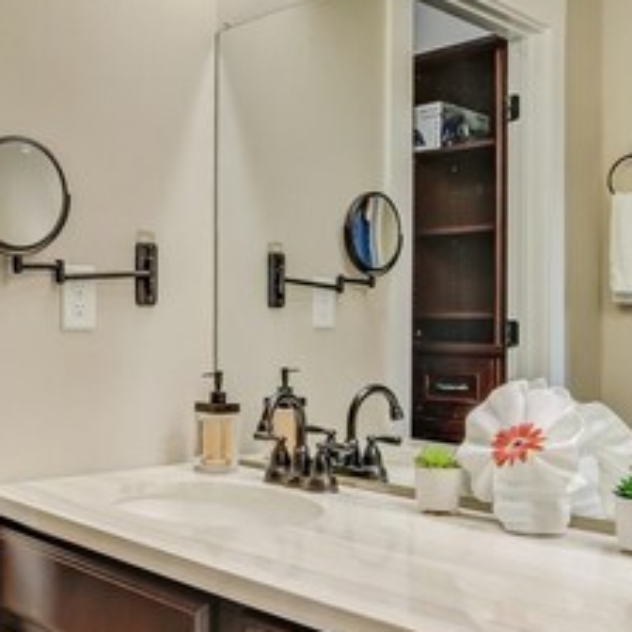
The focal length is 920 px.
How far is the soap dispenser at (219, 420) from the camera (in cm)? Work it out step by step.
Opposite edges: (217, 369), (217, 471)
Physical size ≈ 21.1 cm
Apparent size = 471 − 369 = 102 px
Distance from the camera = focal length × physical size / apparent size = 920 × 21.1 / 102 = 190.3 cm
